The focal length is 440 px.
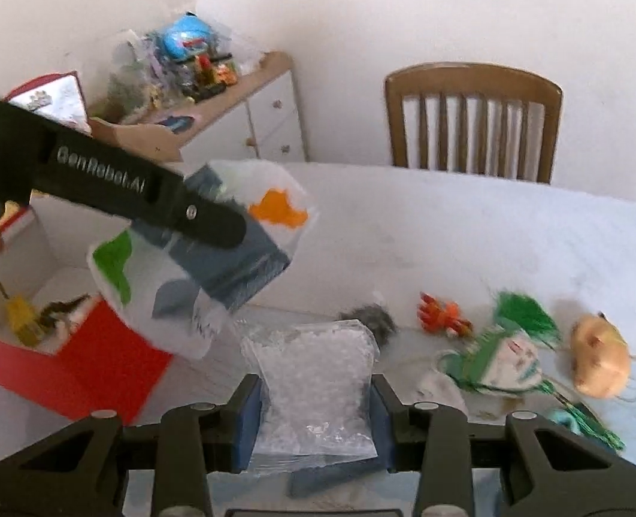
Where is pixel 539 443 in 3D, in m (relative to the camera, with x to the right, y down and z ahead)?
(0.045, 0.037, 0.077)

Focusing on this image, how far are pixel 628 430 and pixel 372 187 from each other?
431 millimetres

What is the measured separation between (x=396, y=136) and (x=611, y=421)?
3.160 ft

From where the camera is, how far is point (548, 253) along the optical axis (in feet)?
1.443

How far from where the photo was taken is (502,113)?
1.023 meters

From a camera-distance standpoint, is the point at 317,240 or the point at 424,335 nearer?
the point at 424,335

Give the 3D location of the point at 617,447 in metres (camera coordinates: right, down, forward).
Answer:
(0.218, 0.134, 0.251)

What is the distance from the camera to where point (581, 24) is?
886 millimetres

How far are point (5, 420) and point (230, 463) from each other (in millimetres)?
410

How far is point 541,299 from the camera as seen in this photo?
38.9 cm

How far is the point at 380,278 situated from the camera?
0.446m

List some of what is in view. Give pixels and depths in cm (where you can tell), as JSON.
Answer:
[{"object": "white marble-look table", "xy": [528, 245], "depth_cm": 45.4}, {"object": "clear bead bag", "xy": [318, 389]}, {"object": "red box", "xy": [79, 359], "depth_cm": 28.6}]

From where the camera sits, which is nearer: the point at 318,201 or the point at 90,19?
the point at 318,201

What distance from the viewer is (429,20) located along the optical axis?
1.034 metres

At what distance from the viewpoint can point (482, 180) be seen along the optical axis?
0.572 m

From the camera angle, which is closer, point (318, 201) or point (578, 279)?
point (578, 279)

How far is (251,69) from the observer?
3.798 feet

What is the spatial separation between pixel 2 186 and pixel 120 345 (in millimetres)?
217
